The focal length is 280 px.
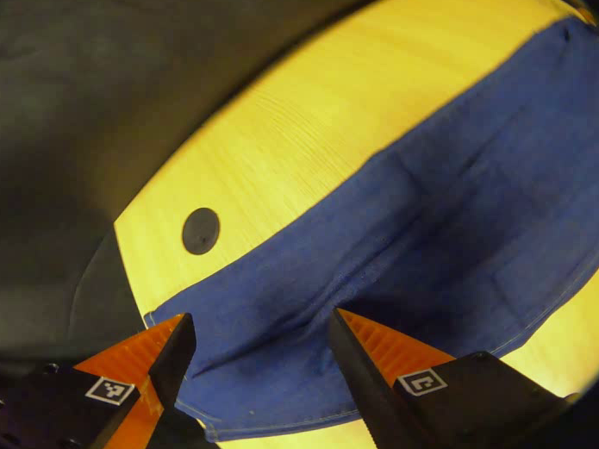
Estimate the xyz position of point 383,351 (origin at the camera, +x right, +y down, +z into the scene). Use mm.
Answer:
(37, 61, 102)

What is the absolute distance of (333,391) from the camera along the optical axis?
164 mm

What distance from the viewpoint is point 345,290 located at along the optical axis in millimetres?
179

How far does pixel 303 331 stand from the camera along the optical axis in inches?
7.23

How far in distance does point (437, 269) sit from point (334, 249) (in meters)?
0.073

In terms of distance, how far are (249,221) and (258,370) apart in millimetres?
136

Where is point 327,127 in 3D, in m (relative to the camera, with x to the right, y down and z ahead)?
(0.026, -0.092, 0.220)

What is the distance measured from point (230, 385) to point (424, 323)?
0.158 m

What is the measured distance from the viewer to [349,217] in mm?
191

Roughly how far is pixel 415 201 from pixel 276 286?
0.395 feet

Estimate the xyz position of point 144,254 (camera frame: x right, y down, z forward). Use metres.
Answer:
(-0.160, 0.039, 0.253)

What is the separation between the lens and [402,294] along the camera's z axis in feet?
0.550

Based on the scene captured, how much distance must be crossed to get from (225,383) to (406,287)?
165mm

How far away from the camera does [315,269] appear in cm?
19.1

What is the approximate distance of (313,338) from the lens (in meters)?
0.180

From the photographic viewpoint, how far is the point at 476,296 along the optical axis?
15.0 cm

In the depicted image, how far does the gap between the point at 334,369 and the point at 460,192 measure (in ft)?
0.532

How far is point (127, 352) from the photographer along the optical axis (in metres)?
0.088
